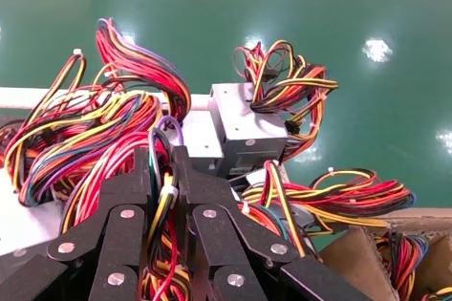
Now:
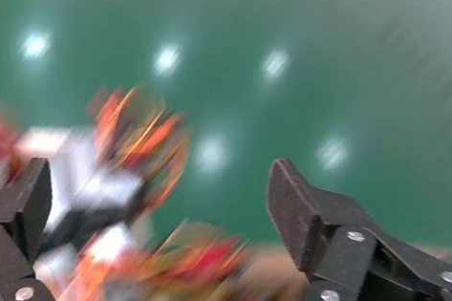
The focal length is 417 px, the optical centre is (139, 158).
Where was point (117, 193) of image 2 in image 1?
[269, 132]
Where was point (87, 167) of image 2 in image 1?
[243, 106]
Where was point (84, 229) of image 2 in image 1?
[243, 164]
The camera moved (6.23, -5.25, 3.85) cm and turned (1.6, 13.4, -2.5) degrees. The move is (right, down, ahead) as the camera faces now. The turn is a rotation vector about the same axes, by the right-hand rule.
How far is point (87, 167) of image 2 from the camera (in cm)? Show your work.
In image 1: (243, 106)
Lens distortion: small
Corrected for the turn = (243, 106) rotated by (-1.6, -13.4, 2.5) degrees = (145, 122)
Shift in x = 145 - 87 = 58 px
Pixels from centre = 145 - 139 = 6 px
Depth = (focal length * move right - pixels from centre * move ahead) / shift = (417 * 6.23 - 6 * 3.85) / 58 = (2597.91 - 23.1) / 58 = 2574.81 / 58 = 44.4 cm
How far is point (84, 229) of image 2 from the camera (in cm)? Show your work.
In image 1: (243, 164)
Lens distortion: small
Corrected for the turn = (243, 164) rotated by (-1.6, -13.4, 2.5) degrees = (143, 178)
Shift in x = 143 - 84 = 59 px
Pixels from centre = 143 - 139 = 4 px
Depth = (focal length * move right - pixels from centre * move ahead) / shift = (417 * 6.23 - 4 * 3.85) / 59 = (2597.91 - 15.4) / 59 = 2582.51 / 59 = 43.8 cm
